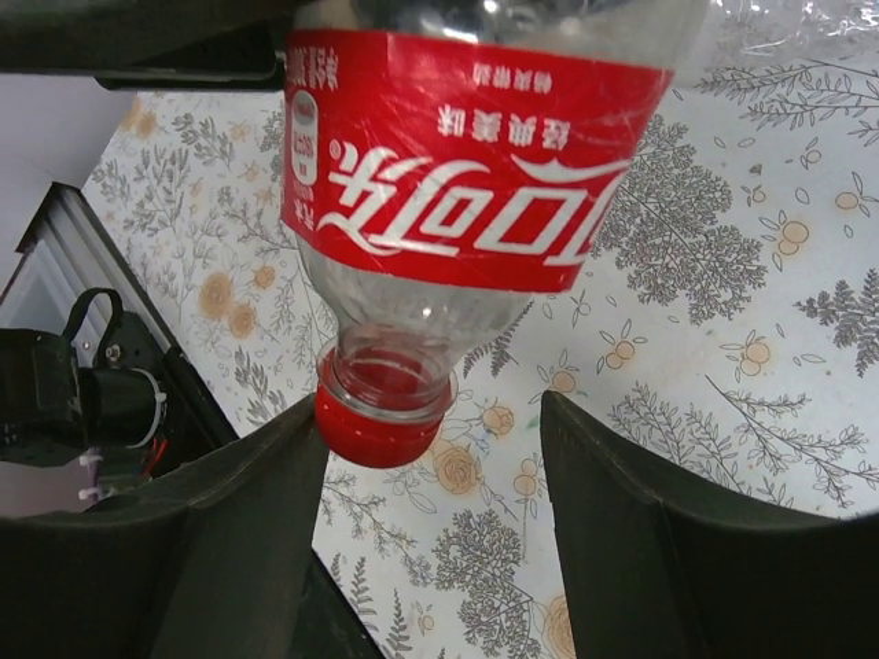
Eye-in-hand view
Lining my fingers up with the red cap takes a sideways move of 1.2 cm to the left.
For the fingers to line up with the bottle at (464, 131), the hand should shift 0.5 cm to the right.
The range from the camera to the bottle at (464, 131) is 6.7 cm.
